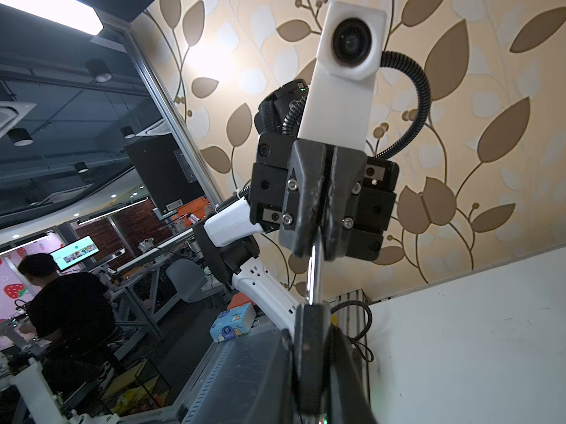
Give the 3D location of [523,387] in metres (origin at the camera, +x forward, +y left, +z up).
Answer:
(0.331, -0.373, -0.256)

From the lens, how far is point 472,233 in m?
0.596

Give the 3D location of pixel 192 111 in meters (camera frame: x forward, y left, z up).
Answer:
(0.721, 0.258, 0.275)

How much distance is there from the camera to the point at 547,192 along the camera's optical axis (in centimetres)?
51.6

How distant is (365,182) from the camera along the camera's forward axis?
167mm

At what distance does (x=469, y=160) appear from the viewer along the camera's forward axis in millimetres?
546

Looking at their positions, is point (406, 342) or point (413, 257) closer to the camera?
point (406, 342)

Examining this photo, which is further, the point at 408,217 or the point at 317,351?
the point at 408,217

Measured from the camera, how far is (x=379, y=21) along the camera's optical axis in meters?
0.117

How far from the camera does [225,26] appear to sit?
62.3 cm

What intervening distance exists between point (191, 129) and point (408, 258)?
73.7 centimetres

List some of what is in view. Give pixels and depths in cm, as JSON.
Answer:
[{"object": "thin shiny metal bar", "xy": [315, 271], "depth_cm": 10.6}]

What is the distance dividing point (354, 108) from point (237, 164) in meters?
0.614

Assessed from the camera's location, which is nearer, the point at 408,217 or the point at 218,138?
the point at 408,217

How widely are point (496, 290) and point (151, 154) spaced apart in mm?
1019

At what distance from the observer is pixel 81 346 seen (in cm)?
225.8

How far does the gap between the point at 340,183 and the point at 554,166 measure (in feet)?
2.387

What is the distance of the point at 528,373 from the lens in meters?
0.340
